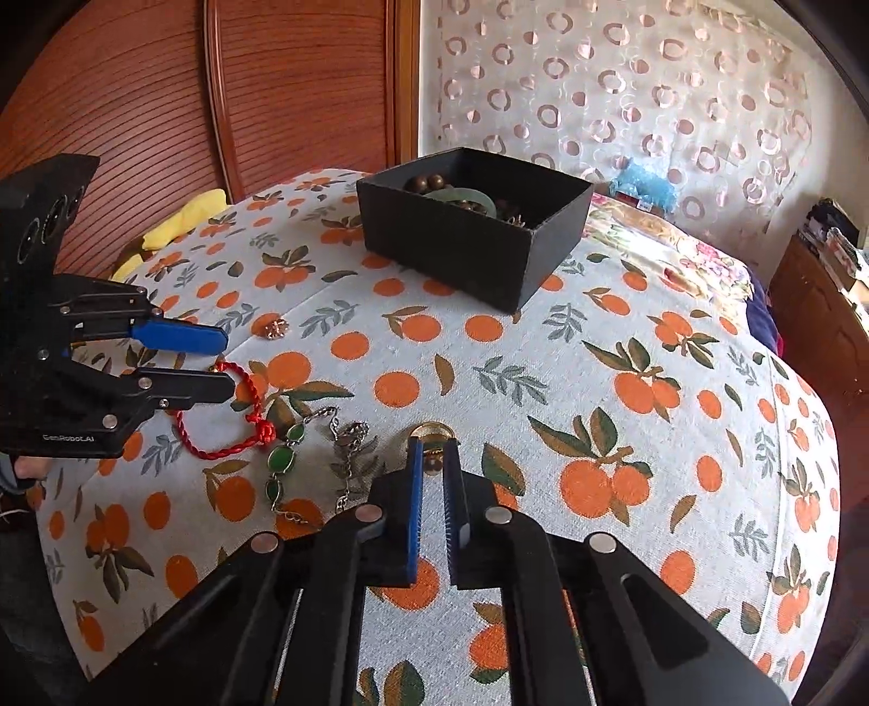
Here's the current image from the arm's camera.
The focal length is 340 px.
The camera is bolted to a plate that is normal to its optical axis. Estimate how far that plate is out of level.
41°

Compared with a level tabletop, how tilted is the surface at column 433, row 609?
0°

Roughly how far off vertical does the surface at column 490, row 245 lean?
0°

